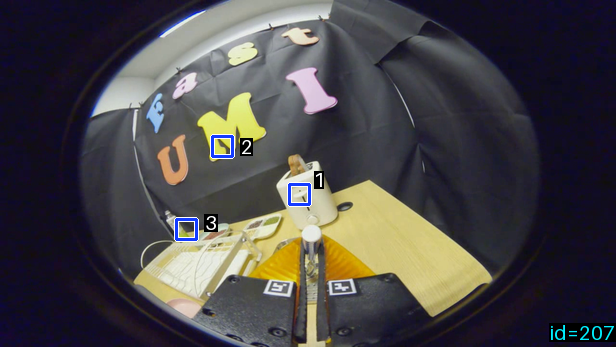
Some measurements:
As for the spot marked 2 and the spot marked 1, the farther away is the spot marked 2.
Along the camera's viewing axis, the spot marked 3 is 72.3 centimeters out.
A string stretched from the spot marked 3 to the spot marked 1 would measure 97.8 centimeters.
